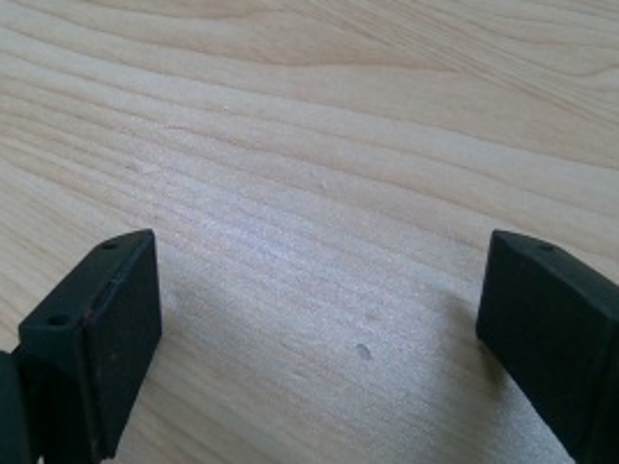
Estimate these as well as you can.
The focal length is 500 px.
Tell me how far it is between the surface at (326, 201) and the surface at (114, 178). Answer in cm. 5.2
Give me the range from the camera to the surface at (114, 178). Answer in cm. 12.1
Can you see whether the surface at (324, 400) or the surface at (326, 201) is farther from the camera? surface at (326, 201)
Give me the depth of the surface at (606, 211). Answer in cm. 12.3
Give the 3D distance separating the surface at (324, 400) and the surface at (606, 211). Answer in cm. 8.1
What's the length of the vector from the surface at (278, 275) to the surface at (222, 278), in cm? 1.2
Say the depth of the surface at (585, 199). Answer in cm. 12.4
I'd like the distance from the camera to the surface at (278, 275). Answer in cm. 11.0
